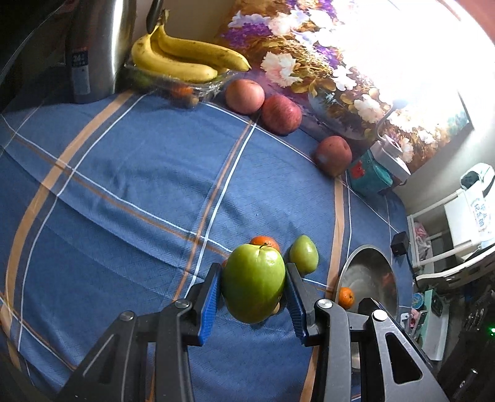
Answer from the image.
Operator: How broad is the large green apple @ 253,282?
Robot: Around 3.6 cm.
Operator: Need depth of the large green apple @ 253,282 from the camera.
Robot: Around 9.5 cm.
